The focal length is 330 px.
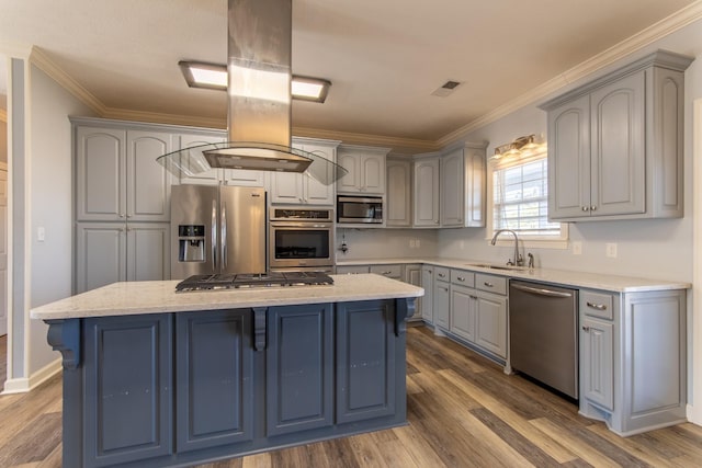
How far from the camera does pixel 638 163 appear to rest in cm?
217

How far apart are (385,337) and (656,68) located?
95.9 inches

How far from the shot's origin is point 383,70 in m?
2.98

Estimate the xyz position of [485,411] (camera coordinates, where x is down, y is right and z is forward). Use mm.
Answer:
(1252, 947, 2318)

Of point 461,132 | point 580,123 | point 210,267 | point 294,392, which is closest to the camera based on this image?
point 294,392

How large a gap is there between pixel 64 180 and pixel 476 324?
4268 mm

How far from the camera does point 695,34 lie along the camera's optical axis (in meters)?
2.16

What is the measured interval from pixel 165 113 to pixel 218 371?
3521 millimetres

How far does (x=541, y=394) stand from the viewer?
2574 millimetres

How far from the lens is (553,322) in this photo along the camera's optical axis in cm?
247

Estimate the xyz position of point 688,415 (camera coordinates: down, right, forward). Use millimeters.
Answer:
(1201, 2224, 2170)

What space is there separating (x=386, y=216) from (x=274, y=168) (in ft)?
8.40

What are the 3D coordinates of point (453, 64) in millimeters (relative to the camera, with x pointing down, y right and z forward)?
(-1482, 894, 2869)

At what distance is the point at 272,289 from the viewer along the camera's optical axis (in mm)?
1910

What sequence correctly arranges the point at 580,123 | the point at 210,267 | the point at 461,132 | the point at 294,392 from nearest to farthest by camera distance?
the point at 294,392
the point at 580,123
the point at 210,267
the point at 461,132

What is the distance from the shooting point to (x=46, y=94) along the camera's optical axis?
288 cm

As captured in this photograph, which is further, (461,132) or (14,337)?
(461,132)

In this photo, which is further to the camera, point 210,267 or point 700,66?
point 210,267

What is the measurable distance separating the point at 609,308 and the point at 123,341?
282 cm

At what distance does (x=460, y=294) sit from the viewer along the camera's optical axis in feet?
11.9

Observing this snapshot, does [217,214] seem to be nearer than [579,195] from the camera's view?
No

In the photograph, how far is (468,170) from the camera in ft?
13.4

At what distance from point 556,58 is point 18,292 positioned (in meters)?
4.75
